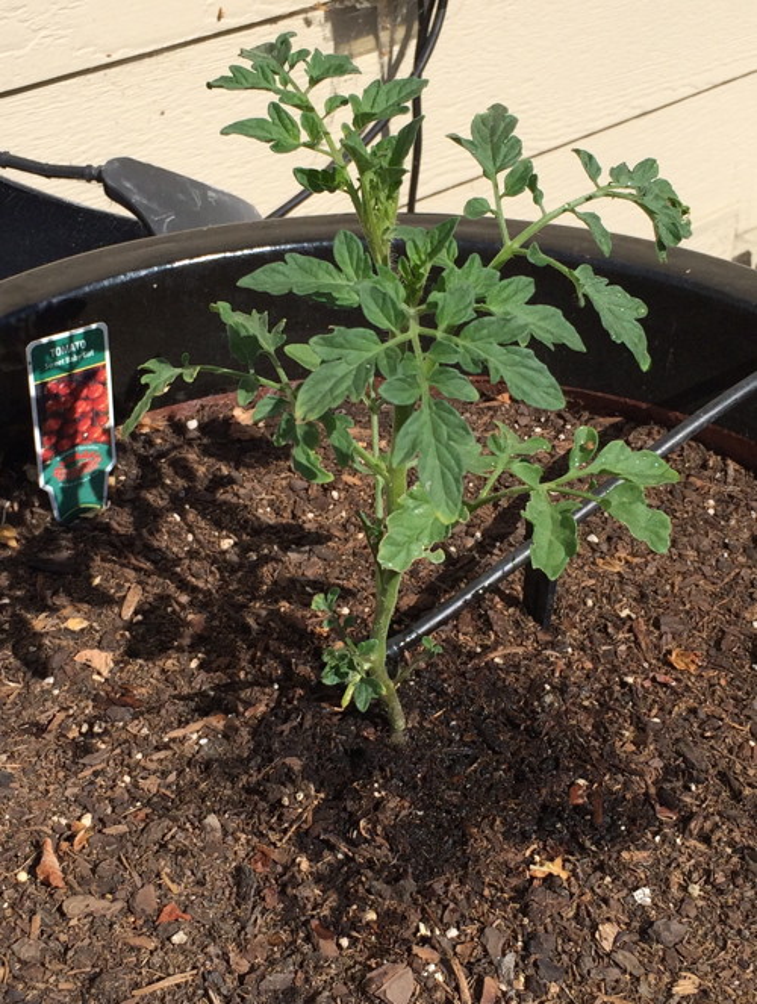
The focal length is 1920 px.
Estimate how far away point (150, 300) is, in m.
1.120
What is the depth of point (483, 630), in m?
1.100
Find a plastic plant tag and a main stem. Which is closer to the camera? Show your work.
Plastic plant tag: at (73, 418), depth ≈ 110.9 cm
Main stem: at (389, 597), depth ≈ 96.0 cm
Compare the depths: 96.0 < 110.9
Closer to the camera: main stem
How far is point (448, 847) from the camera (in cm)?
98.7
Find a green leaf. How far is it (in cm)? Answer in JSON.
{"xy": [438, 455], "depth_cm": 80.2}
